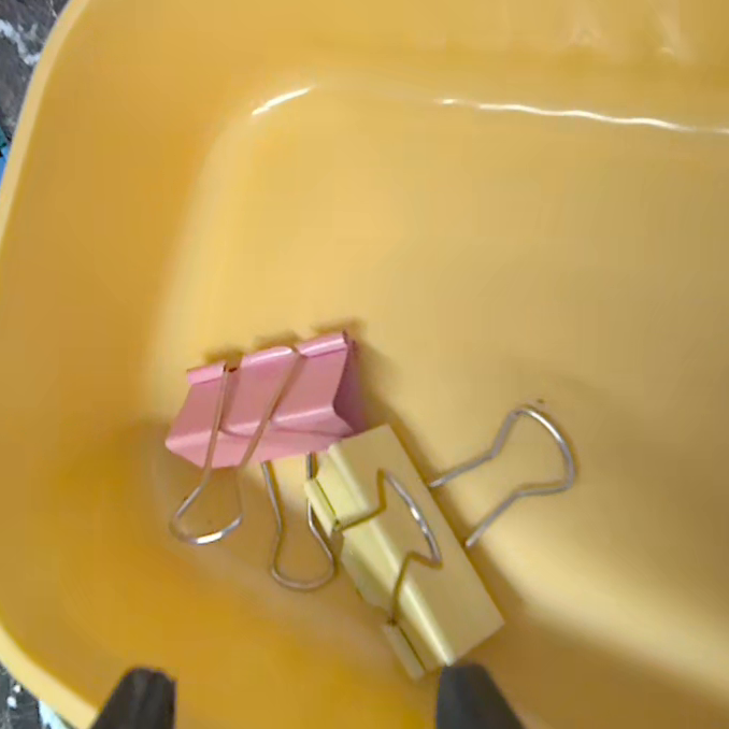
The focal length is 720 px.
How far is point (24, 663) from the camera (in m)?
0.151
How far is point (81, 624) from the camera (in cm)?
16.4
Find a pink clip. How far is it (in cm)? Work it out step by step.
Position in the image: (317, 411)
Edges: (250, 353), (274, 459)
Apparent size = √((274 - 250)² + (459 - 353)²) = 109 px
Real size ≈ 2.7 cm
Depth = focal length × real size / apparent size = 720 × 2.7 / 109 = 17.8 cm
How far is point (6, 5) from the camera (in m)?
0.285
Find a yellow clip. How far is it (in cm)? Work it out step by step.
Position in the image: (368, 491)
Edges: (351, 578), (447, 521)
Apparent size = √((447 - 351)² + (578 - 521)²) = 112 px
Real size ≈ 2.6 cm
Depth = focal length × real size / apparent size = 720 × 2.6 / 112 = 16.7 cm
